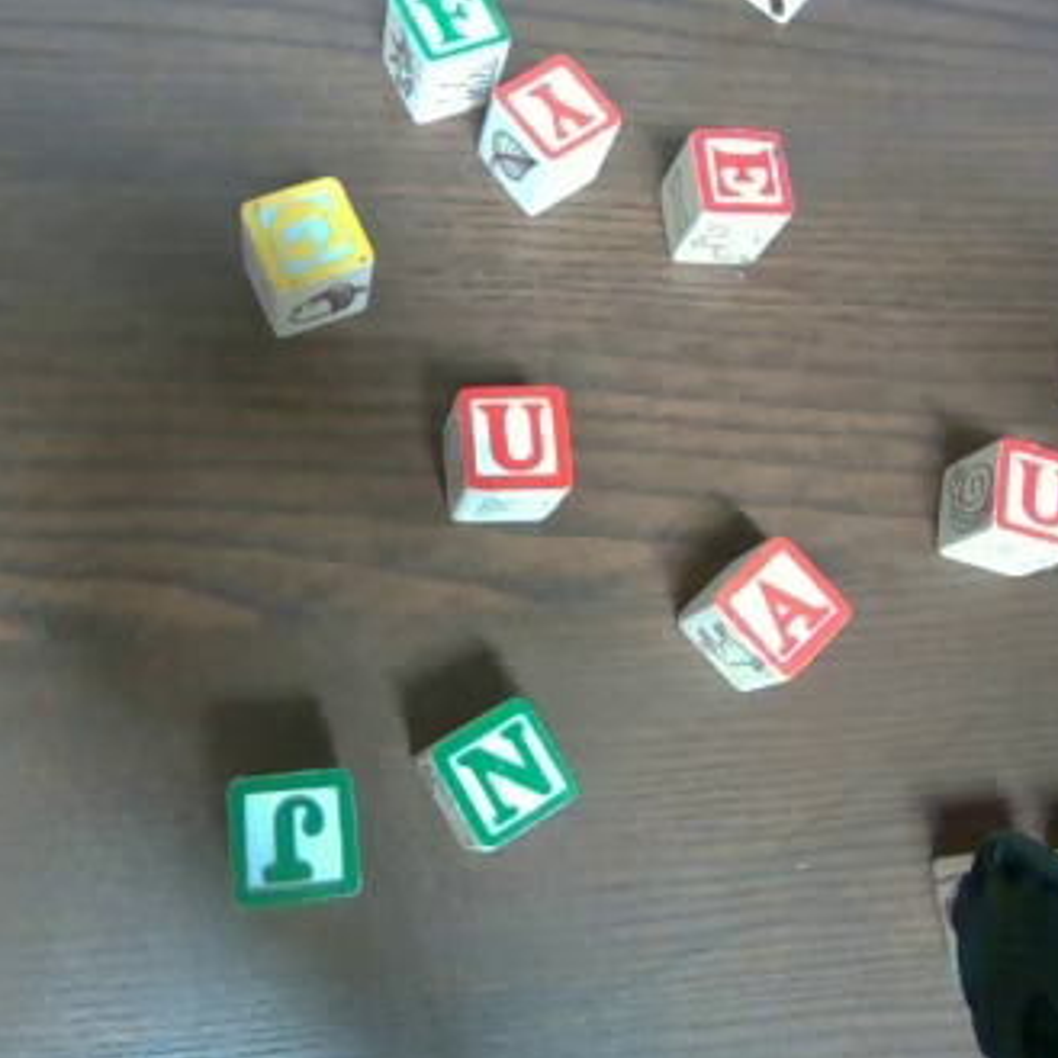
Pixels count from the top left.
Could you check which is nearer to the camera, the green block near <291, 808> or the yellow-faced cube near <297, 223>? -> It looks like the green block is nearer.
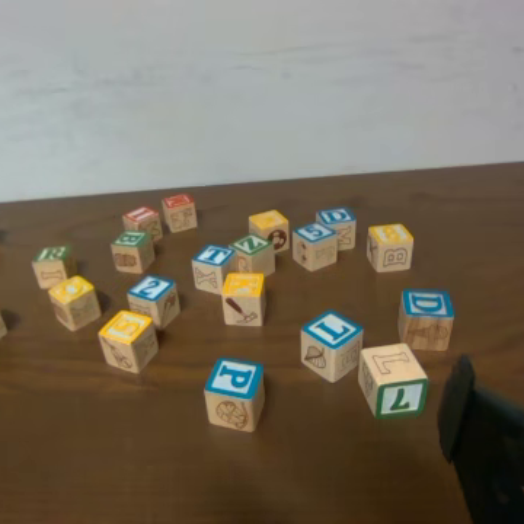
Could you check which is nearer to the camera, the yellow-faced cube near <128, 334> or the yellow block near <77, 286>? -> It looks like the yellow-faced cube is nearer.
